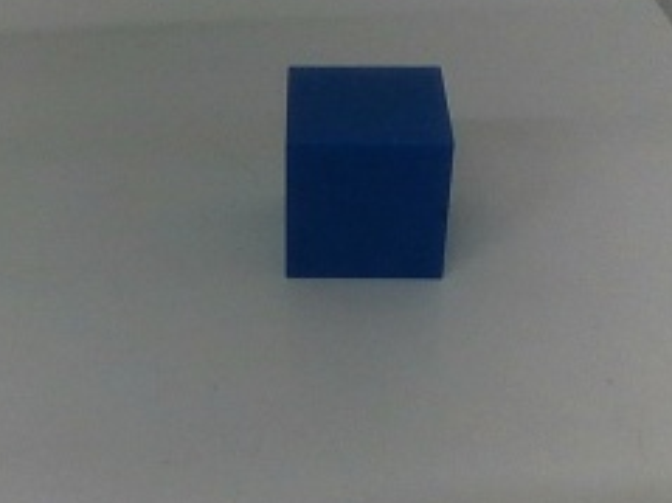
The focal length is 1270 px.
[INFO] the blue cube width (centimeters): 4.8
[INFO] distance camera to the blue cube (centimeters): 36.9
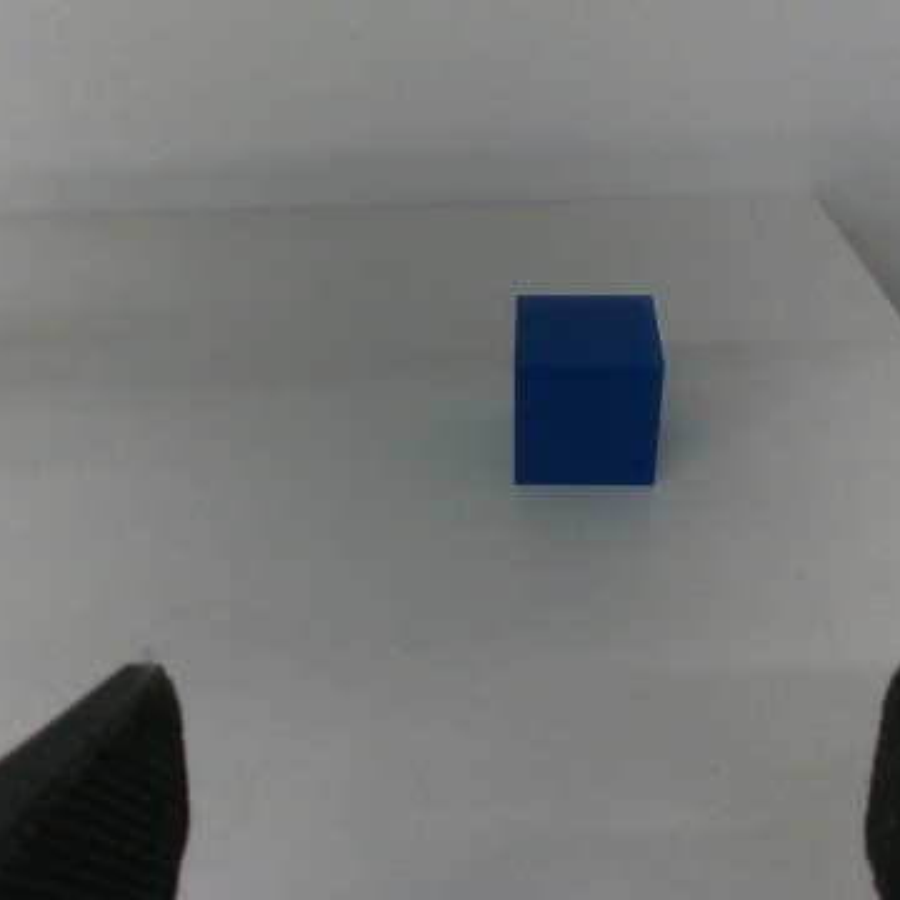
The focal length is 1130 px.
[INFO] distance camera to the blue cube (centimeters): 36.8
